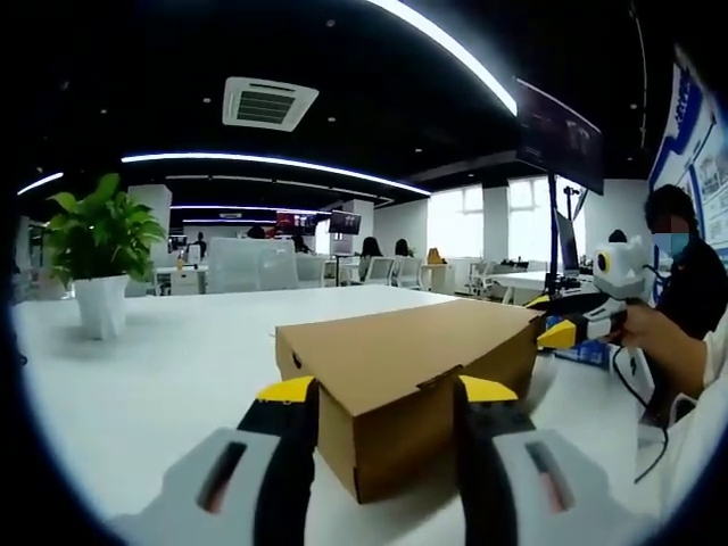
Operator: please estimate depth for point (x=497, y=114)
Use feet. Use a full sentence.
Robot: The estimated depth of point (x=497, y=114) from the camera is 8 ft.
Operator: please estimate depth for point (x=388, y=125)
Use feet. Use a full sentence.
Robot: The estimated depth of point (x=388, y=125) from the camera is 9 ft.
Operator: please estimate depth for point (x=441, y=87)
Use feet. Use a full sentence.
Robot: The estimated depth of point (x=441, y=87) from the camera is 6 ft.
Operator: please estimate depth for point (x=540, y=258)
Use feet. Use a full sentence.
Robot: The estimated depth of point (x=540, y=258) from the camera is 12 ft.
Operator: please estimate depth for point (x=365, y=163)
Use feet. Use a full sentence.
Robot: The estimated depth of point (x=365, y=163) from the camera is 14 ft.
